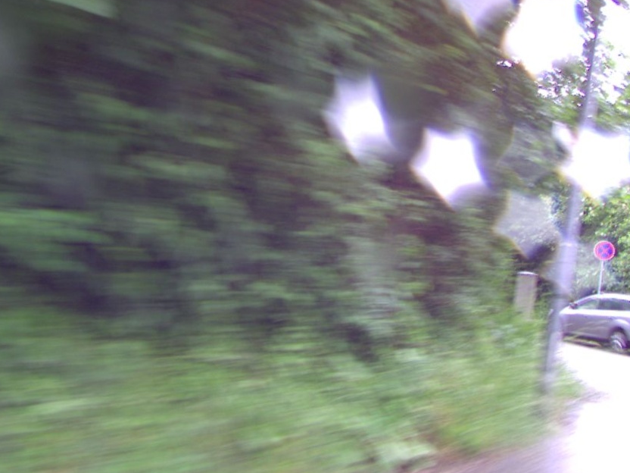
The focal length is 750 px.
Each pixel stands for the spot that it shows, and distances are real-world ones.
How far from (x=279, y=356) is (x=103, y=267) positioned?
170 centimetres

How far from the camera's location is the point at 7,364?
3769mm

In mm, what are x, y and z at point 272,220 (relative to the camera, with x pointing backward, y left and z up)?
(-5825, 332, 115)

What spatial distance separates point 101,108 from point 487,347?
5.53 metres

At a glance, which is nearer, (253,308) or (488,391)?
(253,308)

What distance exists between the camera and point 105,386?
4134 millimetres

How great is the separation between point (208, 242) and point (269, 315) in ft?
2.67

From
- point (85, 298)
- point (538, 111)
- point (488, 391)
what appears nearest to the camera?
point (85, 298)

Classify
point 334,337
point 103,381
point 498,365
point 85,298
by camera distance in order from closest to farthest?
point 103,381, point 85,298, point 334,337, point 498,365

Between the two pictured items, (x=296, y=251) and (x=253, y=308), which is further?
(x=296, y=251)

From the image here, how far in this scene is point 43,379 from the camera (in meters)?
3.86

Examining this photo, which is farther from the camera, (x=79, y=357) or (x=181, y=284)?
(x=181, y=284)

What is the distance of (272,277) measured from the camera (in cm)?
542

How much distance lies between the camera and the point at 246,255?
5426 mm

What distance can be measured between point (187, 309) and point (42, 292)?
92 cm

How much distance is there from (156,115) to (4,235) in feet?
3.59

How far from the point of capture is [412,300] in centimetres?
728

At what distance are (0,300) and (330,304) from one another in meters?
2.76

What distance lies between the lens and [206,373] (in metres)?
4.62

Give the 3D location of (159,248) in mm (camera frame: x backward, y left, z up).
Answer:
(-4698, 987, -69)

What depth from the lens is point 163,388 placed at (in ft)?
14.4

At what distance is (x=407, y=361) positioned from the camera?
5.91 m

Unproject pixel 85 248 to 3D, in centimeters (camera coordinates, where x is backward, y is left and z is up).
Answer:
(-471, 148, -7)
